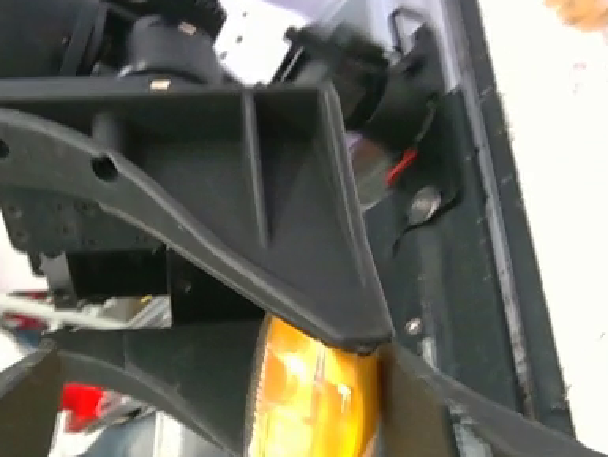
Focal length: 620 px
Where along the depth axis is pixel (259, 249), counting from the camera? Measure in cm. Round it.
The camera is 15 centimetres from pixel (259, 249).
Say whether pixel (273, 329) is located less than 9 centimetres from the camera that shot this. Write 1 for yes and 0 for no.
0
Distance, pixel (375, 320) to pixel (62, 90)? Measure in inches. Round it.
Best guess: 4 inches.
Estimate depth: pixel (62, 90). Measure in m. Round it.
Roughly 0.16 metres.
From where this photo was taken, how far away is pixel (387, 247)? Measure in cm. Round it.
Roughly 55 centimetres from the viewpoint.
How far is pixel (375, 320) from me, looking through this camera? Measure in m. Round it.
Approximately 0.13 metres.
